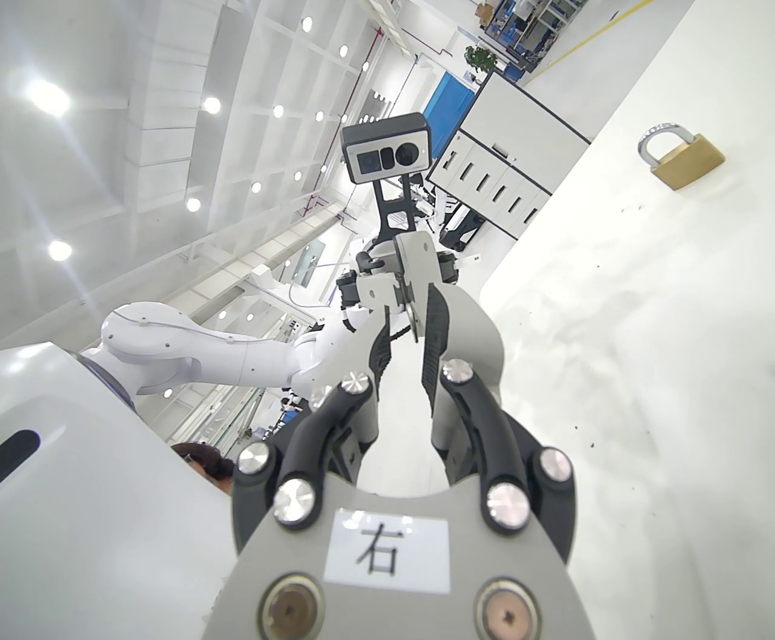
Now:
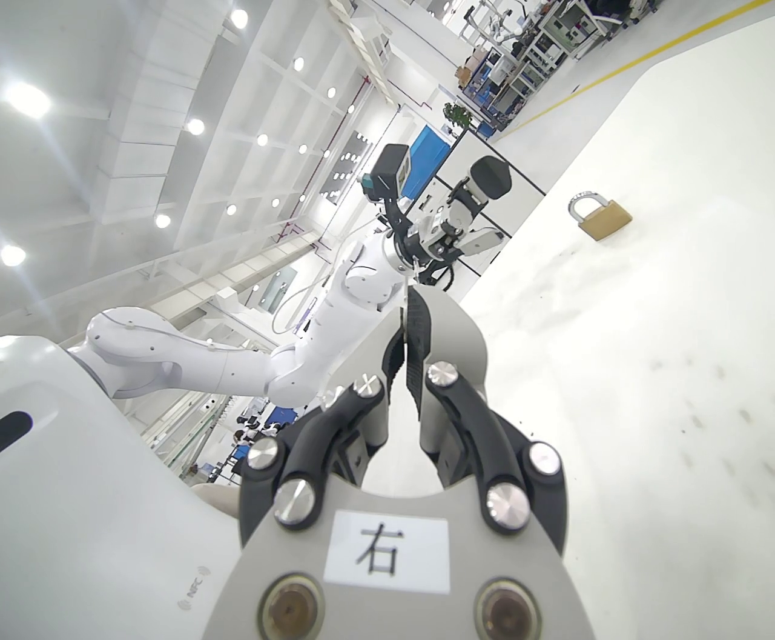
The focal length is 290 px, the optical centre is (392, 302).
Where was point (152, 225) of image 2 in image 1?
[185, 210]
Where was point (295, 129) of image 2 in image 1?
[310, 95]
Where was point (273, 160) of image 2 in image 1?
[292, 131]
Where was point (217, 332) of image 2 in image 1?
[257, 308]
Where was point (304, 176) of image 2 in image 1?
[324, 145]
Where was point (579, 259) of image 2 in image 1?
[652, 215]
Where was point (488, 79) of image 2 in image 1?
[513, 14]
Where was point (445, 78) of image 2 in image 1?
[465, 19]
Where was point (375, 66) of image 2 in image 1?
[387, 15]
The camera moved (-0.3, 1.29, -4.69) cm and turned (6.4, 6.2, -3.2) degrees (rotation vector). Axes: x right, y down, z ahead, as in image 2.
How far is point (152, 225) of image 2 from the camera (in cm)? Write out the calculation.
In image 1: (185, 210)
Lens distortion: too large to triangulate
Depth ≈ 359.0 cm
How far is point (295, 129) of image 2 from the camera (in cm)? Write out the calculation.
In image 1: (310, 95)
Lens distortion: small
With the camera's turn undone = (310, 95) rotated by (-6.4, -6.2, 3.2) degrees = (293, 130)
Parallax in x = 293 - 295 = -2 px, too small to triangulate
Depth ≈ 495.8 cm
